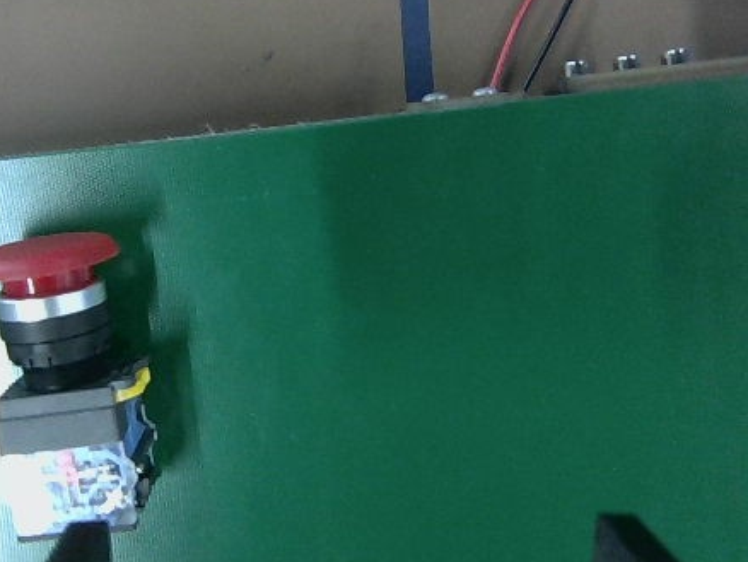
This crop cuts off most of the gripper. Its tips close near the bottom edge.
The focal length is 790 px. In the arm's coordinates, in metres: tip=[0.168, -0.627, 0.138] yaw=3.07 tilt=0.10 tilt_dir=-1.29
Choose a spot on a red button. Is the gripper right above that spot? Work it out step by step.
Red button: pixel (48, 265)
Where the gripper would land: (338, 440)
Gap right in the image ≈ -0.076 m
Gap up in the image ≈ 0.054 m
Image right, in the arm's axes = (cos(yaw), sin(yaw)) = (cos(3.07), sin(3.07)) = (-0.997, 0.072)
Image up, in the arm's axes = (-sin(yaw), cos(yaw)) = (-0.072, -0.997)
Move = gap right × image right + gap up × image up = -0.076 × (-0.997, 0.072) + 0.054 × (-0.072, -0.997) = (0.072, -0.059) m
Goal = tip + move = (0.168, -0.627) + (0.072, -0.059) = (0.240, -0.686) m
Length of the move = √(0.072² + (-0.059)²) = 0.093 m
Lined up (within 0.02 m)? 0.093 ≥ 0.02, so no
